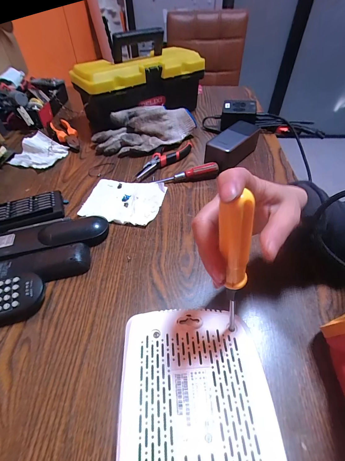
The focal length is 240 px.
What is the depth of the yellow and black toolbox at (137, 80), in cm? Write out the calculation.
Opposite edges: (75, 89), (205, 60)
True size across the line of sight ≈ 31.2 cm
Size in the image = √((205 − 75)² + (89 − 60)²) = 133 px
Distance = focal length × true size ÷ size in the image = 240 × 31.2 ÷ 133 = 56.3 cm
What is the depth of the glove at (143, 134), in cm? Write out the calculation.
Opposite edges: (92, 141), (195, 120)
True size across the line of sight ≈ 23.1 cm
Size in the image = √((195 − 92)² + (141 − 120)²) = 105 px
Distance = focal length × true size ÷ size in the image = 240 × 23.1 ÷ 105 = 52.8 cm
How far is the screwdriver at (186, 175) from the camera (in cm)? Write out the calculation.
Opposite edges: (152, 182), (218, 166)
True size across the line of sight ≈ 12.5 cm
Size in the image = √((218 − 152)² + (182 − 166)²) = 68 px
Distance = focal length × true size ÷ size in the image = 240 × 12.5 ÷ 68 = 44.1 cm
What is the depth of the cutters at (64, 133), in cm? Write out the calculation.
Opposite edges: (59, 119), (78, 151)
True size across the line of sight ≈ 8.4 cm
Size in the image = √((78 − 59)² + (151 − 119)²) = 37 px
Distance = focal length × true size ÷ size in the image = 240 × 8.4 ÷ 37 = 54.5 cm
